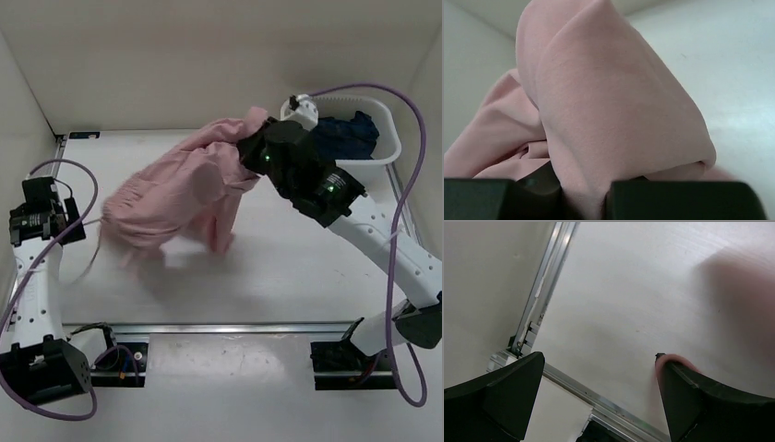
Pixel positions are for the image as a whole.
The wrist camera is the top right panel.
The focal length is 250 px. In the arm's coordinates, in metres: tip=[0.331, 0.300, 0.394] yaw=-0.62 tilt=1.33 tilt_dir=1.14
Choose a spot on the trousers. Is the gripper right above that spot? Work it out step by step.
Trousers: pixel (604, 97)
Going straight down, the gripper lands at: (733, 184)
Error right in the image ≈ 0.048 m, after correcting for the viewing angle (in raw pixels, the point is left of the landing spot)
Error up in the image ≈ -0.007 m, after correcting for the viewing angle (in raw pixels, the point is above the landing spot)
Image right, in the arm's axes = (cos(yaw), sin(yaw)) = (cos(-0.62), sin(-0.62)) = (0.814, -0.581)
Image up, in the arm's axes = (-sin(yaw), cos(yaw)) = (0.581, 0.814)
Move = error right × image right + error up × image up = 0.048 × (0.814, -0.581) + (-0.007) × (0.581, 0.814) = (0.035, -0.034) m
Goal = tip + move = (0.331, 0.300) + (0.035, -0.034) = (0.366, 0.266) m
Distance to move = √(0.035² + (-0.034)²) = 0.049 m
Lined up (within 0.02 m)? 0.049 ≥ 0.02, so no
